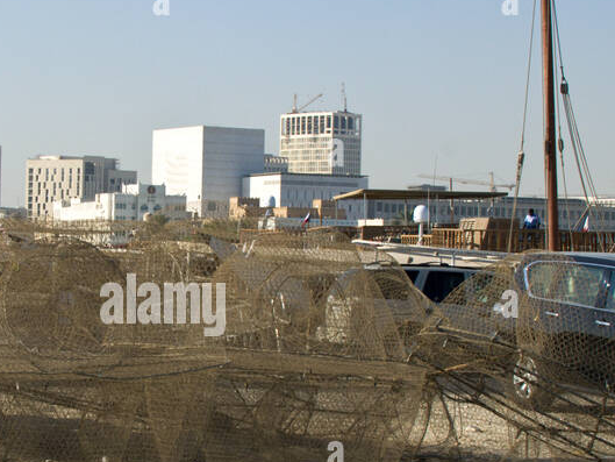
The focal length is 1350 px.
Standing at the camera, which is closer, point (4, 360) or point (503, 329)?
point (4, 360)

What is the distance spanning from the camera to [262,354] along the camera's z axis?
30.5ft

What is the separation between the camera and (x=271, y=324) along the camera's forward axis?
982 cm

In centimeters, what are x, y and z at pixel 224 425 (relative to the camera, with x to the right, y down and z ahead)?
(-59, 140, 967)

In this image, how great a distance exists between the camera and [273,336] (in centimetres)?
976

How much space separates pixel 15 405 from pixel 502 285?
13.7 ft

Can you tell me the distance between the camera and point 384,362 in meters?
9.55

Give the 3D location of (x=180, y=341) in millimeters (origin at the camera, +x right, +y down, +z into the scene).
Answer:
(-878, 765, 9359)

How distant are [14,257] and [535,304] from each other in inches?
231

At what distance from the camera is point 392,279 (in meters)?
10.6

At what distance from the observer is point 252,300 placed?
32.4ft

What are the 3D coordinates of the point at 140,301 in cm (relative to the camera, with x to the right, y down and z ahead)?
(-118, 50, 953)

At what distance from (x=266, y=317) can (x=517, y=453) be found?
236 centimetres

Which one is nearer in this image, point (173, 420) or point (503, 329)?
point (173, 420)

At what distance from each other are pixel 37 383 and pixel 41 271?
2.73ft

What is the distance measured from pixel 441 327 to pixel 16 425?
129 inches

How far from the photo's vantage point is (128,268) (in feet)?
31.5

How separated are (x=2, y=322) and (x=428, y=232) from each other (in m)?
34.9

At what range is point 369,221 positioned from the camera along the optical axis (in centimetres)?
6202

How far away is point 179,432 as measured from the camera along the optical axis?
9222 mm
